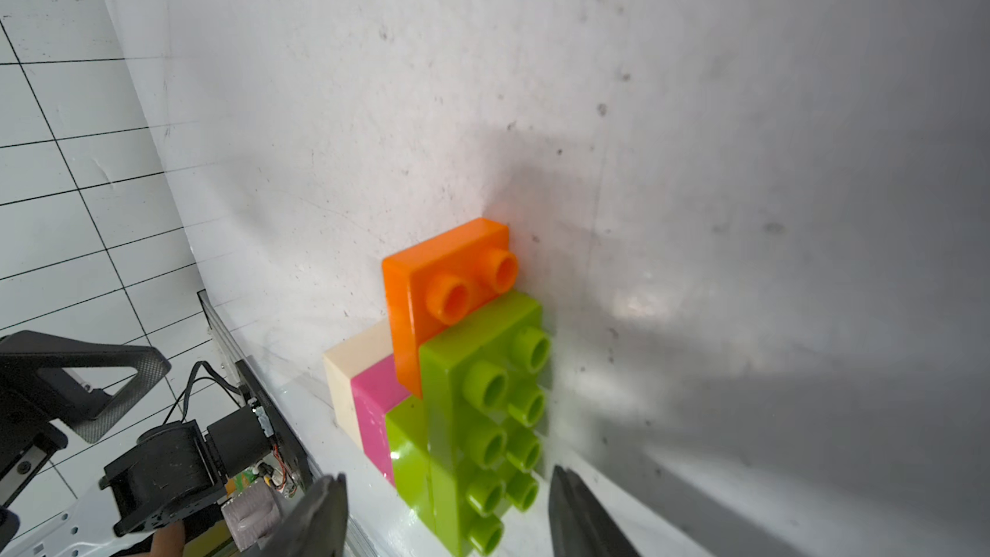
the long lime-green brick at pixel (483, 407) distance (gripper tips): 0.027 metres
